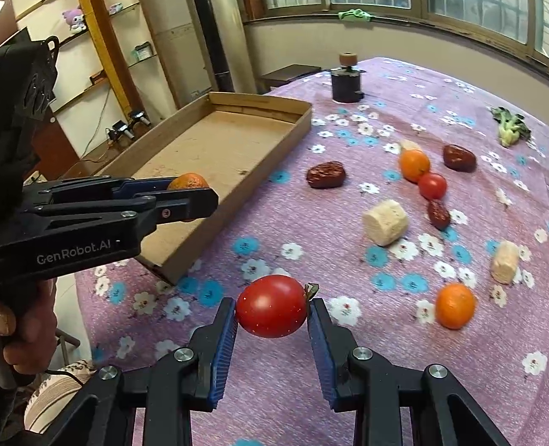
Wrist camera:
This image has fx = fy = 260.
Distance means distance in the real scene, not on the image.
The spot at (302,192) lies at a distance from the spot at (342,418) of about 0.22 metres.
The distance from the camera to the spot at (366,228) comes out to 0.22 metres.
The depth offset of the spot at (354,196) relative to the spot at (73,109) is -1.13 metres.
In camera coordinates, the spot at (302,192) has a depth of 0.28 metres.
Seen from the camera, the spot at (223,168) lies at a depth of 0.32 metres.
